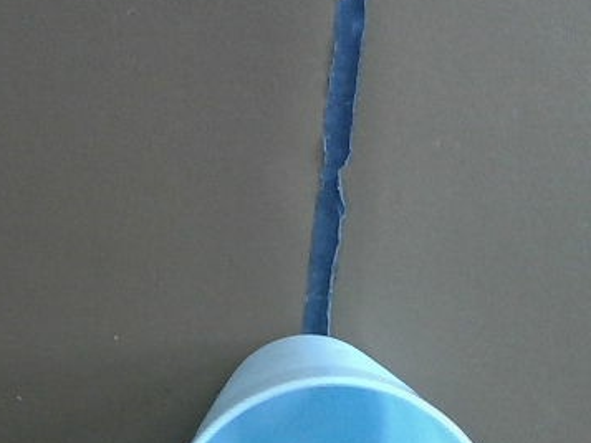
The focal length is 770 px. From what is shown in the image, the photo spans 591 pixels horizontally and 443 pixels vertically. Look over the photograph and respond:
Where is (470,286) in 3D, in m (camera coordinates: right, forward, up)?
(0.057, 0.253, -0.021)

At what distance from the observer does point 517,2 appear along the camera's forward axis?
0.804 feet

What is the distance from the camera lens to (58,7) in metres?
0.237

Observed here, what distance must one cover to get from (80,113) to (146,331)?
74mm

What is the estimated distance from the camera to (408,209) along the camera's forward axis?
250 millimetres

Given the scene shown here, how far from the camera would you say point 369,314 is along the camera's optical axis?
0.252 meters

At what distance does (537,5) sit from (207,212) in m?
0.124

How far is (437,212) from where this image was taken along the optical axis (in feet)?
0.821

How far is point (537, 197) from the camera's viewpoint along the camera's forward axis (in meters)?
0.251

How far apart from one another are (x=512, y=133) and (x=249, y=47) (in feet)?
0.291

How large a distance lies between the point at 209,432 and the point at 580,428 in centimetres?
14.5

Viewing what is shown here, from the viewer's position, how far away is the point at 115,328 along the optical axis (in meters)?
0.248

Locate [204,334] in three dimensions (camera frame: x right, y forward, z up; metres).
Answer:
(-0.030, 0.250, -0.037)

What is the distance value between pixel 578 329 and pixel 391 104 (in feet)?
0.312

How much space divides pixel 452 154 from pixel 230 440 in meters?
0.115

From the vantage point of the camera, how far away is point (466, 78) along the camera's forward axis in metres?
0.246

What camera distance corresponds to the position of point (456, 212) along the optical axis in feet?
0.822

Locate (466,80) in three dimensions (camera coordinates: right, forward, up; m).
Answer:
(0.054, 0.247, 0.045)
